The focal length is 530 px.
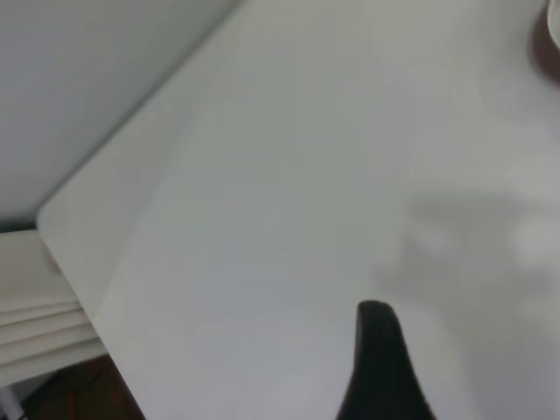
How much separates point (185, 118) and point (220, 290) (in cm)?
21.7

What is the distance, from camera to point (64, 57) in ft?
1.882

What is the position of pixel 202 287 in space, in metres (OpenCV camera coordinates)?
(-0.103, 0.088, 0.663)

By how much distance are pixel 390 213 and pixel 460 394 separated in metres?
0.199

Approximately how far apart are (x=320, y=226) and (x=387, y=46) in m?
0.207

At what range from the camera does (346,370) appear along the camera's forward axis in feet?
0.313

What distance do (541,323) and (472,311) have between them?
2.51 inches

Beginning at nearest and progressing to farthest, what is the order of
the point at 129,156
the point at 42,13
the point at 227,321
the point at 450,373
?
the point at 42,13 → the point at 450,373 → the point at 227,321 → the point at 129,156

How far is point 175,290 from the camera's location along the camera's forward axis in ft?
2.221

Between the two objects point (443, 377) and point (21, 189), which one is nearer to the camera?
point (443, 377)

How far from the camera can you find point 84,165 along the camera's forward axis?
73.2cm

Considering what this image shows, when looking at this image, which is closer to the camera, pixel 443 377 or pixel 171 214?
pixel 443 377

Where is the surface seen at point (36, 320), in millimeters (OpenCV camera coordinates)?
(-332, 139, 720)

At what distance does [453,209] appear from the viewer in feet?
1.824

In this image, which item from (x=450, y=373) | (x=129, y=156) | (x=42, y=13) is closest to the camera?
(x=42, y=13)

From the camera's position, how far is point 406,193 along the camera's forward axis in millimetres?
572

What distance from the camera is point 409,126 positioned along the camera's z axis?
0.569 m

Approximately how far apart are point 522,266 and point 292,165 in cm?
26.4

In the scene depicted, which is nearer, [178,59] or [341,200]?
[341,200]

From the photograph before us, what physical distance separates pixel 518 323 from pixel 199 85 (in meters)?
0.446

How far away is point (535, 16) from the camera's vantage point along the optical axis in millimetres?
524

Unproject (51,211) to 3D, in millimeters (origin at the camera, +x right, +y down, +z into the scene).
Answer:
(-325, -7, 750)

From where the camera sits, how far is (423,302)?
569 mm
